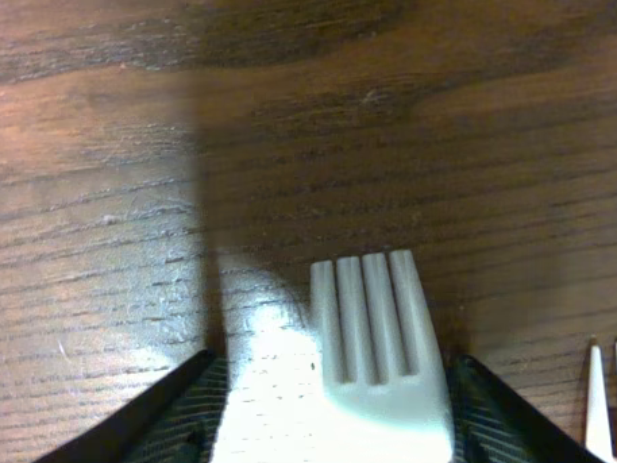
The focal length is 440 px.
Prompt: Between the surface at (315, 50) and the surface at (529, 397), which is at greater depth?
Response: surface at (529, 397)

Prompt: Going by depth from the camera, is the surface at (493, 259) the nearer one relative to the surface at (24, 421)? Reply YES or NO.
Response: YES

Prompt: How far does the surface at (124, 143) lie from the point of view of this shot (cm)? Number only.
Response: 8.2

